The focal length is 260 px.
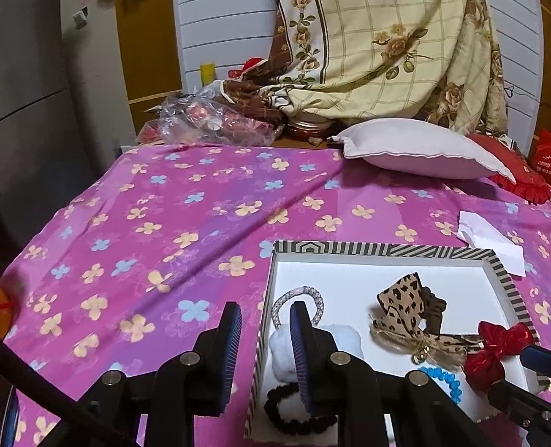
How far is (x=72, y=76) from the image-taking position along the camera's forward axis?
97.8 centimetres

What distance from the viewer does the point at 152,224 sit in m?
0.42

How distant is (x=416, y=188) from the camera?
0.50 metres

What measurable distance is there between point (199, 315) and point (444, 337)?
267 millimetres

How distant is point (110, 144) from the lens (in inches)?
51.12

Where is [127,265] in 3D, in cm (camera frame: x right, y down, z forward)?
(-21.8, 5.9, 33.4)

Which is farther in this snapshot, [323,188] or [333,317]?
[323,188]

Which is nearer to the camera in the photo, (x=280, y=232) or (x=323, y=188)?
(x=280, y=232)

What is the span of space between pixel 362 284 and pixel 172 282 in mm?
231

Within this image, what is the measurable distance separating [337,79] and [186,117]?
0.53m

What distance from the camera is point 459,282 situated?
28.6 cm

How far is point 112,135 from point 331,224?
145.9 cm

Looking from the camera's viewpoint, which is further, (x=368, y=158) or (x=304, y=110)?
(x=304, y=110)

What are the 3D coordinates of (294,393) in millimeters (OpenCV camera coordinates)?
(17, 143, 185)

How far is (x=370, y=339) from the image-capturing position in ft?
0.78

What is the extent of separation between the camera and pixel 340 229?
0.39 meters

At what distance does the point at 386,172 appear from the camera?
54.0 cm

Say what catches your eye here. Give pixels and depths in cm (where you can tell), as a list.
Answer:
- grey fridge (17, 99)
- folded blanket (372, 44): 69.8 cm
- pillow (414, 154): 42.0 cm
